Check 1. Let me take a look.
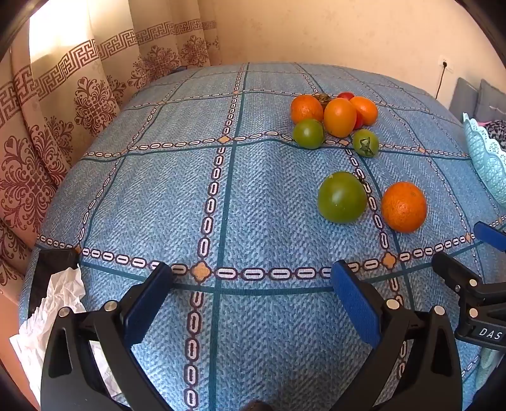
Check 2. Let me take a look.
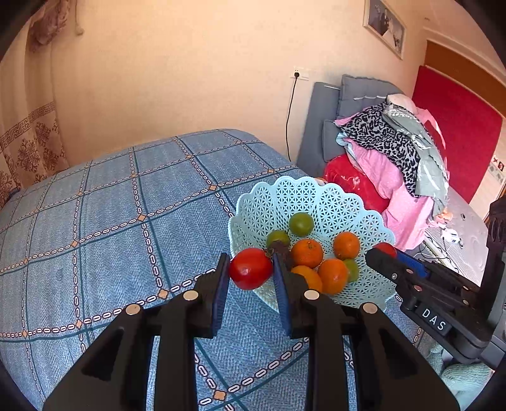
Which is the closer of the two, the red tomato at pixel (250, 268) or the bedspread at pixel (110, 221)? The red tomato
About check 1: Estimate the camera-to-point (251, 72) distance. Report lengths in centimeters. Approximately 32.0 cm
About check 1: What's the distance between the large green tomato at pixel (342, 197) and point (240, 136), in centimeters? Approximately 12.1 cm
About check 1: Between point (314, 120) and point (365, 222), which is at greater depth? Point (314, 120)
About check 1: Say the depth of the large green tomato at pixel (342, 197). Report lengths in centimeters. Approximately 10.9 cm
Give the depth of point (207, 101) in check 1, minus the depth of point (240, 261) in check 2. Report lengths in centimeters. 13.9 cm
